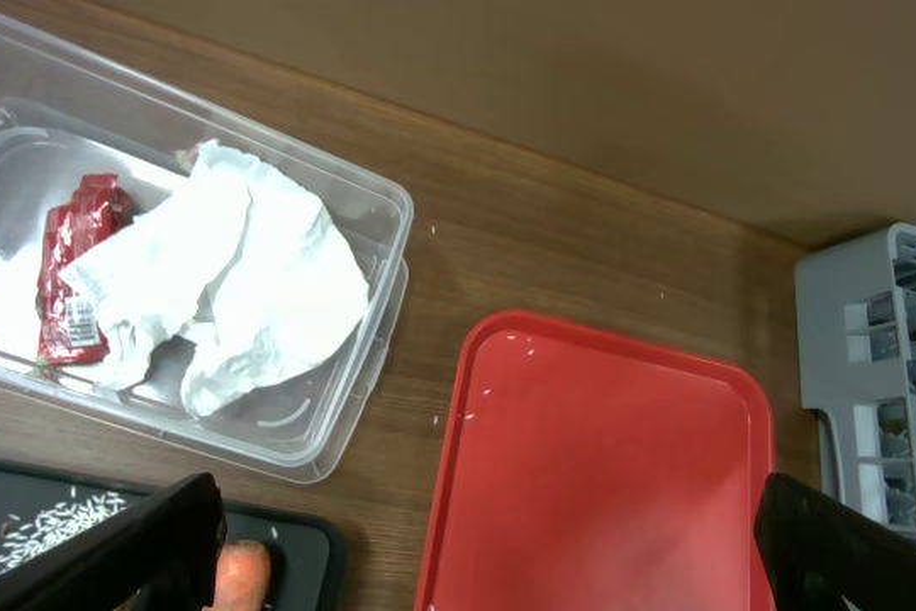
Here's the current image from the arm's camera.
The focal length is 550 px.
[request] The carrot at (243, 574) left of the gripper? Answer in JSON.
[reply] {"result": true}
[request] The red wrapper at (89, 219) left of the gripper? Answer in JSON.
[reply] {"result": true}
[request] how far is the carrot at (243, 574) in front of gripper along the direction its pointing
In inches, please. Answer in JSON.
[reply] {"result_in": 6.0}
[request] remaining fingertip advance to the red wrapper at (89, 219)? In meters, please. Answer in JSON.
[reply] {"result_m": 0.279}
